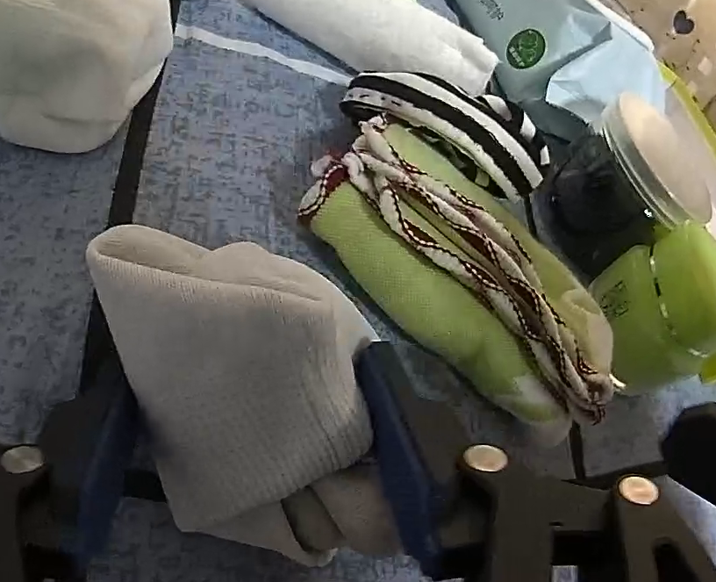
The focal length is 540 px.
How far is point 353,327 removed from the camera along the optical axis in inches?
4.49

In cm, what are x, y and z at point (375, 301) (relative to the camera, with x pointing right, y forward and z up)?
(0.5, 15.9, -0.3)

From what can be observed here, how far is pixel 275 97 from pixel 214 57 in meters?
0.03

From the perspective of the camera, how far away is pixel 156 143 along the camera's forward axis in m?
0.15

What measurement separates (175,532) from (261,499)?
0.088 feet

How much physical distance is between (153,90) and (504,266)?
0.405ft

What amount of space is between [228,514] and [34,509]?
0.04 metres

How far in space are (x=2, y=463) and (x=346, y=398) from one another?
2.47 inches

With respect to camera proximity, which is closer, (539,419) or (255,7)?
(539,419)

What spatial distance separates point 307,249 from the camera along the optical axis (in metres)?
0.16

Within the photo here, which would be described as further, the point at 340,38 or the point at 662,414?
the point at 662,414

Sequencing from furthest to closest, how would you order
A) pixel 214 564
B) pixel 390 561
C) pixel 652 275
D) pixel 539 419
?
1. pixel 652 275
2. pixel 539 419
3. pixel 390 561
4. pixel 214 564

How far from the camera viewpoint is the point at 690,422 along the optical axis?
0.09 metres

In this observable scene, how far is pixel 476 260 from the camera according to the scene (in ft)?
0.49

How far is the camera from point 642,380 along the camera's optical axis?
197mm

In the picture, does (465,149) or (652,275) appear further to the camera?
(652,275)

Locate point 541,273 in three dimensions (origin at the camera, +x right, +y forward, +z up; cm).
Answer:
(6.0, 16.8, 0.4)

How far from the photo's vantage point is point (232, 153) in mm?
164

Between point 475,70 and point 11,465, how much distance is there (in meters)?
0.19

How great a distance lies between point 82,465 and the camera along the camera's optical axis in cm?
7.4

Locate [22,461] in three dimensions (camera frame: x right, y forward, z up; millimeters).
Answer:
(-51, 71, -29)

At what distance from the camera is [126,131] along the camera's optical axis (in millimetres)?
148

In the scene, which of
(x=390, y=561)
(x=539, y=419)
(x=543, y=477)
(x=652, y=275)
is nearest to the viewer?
(x=543, y=477)
